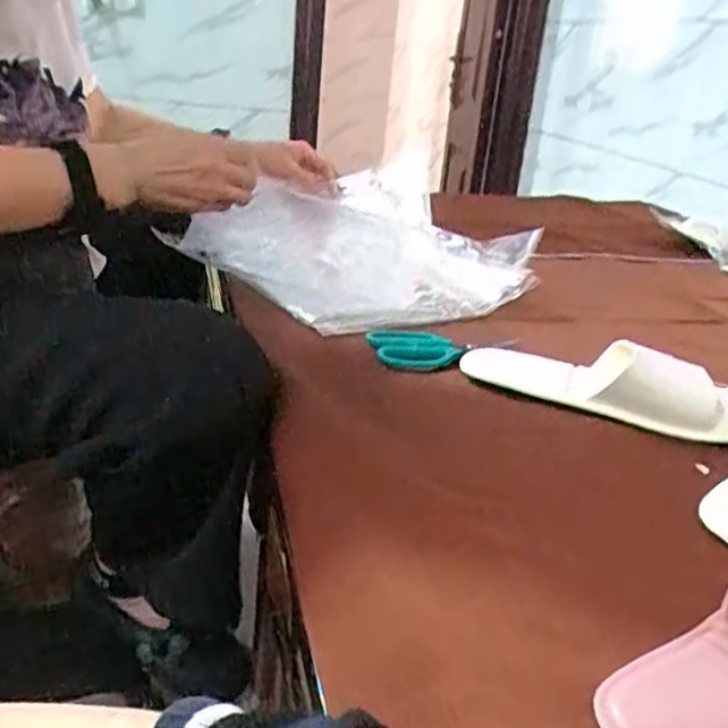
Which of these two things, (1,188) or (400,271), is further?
(400,271)

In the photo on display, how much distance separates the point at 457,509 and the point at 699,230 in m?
0.994

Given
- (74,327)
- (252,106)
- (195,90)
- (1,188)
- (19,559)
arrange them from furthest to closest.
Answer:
(252,106)
(195,90)
(19,559)
(74,327)
(1,188)

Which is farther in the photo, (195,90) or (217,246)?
(195,90)

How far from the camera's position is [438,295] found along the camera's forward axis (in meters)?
0.837

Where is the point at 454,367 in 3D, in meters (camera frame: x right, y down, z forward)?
(0.081, 0.004, 0.681)

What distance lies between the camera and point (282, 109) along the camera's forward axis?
2.287 metres

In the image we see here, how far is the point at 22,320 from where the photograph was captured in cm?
71.6

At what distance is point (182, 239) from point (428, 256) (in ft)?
0.977

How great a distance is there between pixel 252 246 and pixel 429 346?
301 mm

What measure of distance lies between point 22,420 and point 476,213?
2.728 ft

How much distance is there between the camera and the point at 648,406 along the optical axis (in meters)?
0.603

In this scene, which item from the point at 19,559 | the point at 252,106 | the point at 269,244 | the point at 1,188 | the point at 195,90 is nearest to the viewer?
the point at 1,188

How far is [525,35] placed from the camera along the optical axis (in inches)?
105.90

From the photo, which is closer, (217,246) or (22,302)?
(22,302)

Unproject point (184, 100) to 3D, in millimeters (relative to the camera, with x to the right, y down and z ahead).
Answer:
(-473, -694, 1992)

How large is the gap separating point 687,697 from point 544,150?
244.0 cm

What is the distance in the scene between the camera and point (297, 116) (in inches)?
95.01

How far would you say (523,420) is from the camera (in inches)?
23.81

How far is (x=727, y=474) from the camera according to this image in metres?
0.550

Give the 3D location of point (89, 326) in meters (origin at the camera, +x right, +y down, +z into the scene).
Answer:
(-0.265, -0.037, 0.729)

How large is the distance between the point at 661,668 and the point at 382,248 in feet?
1.946

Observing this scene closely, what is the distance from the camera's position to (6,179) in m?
0.647
